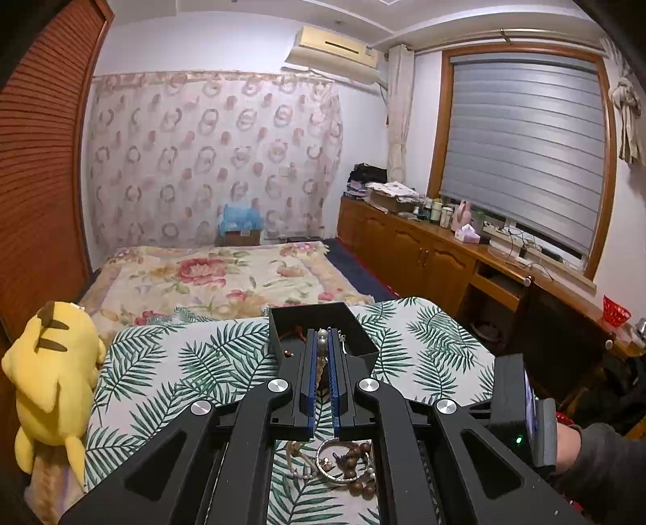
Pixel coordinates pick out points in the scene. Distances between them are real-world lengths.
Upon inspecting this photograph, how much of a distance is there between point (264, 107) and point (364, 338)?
2.075 metres

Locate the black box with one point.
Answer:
[324,322]

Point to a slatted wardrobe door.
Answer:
[36,182]

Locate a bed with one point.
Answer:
(217, 274)

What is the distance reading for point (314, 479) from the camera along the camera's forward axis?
0.196 meters

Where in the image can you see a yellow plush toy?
(52, 380)

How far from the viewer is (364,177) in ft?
7.013

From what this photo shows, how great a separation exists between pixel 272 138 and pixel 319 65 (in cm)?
82.8

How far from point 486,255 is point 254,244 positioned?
5.469 feet

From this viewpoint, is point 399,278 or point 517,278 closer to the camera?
point 517,278

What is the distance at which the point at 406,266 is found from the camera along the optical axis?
170.2 cm

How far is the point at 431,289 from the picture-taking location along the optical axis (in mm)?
1514

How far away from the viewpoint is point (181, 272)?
1087 millimetres

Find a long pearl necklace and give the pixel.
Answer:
[321,363]

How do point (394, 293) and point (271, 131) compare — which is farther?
point (271, 131)

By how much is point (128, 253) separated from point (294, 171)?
1514mm

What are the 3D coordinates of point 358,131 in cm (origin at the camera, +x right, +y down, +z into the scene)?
(35.5, -139.6, 212.4)

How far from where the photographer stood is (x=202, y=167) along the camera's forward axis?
5.611 feet

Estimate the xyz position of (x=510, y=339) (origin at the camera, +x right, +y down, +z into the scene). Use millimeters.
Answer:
(737, 253, 745)

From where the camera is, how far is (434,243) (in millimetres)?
1476

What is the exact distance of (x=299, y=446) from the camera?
0.232 m

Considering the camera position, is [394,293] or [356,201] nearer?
[394,293]
